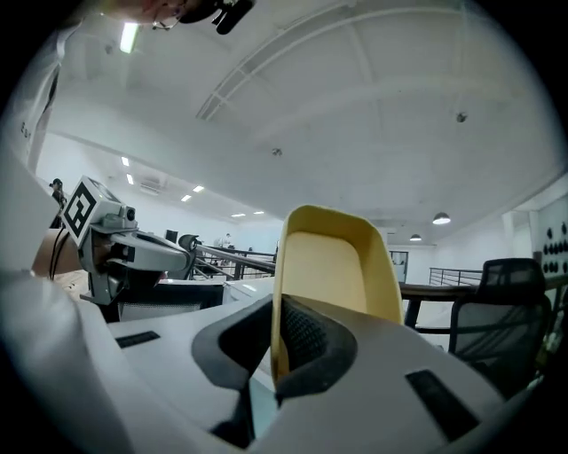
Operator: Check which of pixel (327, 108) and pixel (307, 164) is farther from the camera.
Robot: pixel (307, 164)
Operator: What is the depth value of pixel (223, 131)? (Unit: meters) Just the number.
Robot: 2.25
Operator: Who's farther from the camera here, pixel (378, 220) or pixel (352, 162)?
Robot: pixel (378, 220)
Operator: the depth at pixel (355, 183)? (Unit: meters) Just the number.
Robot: 3.62
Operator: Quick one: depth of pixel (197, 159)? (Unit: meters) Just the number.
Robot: 2.07
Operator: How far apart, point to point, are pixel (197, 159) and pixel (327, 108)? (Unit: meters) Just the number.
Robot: 2.50
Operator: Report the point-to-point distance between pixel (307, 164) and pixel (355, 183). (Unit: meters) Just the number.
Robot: 1.61
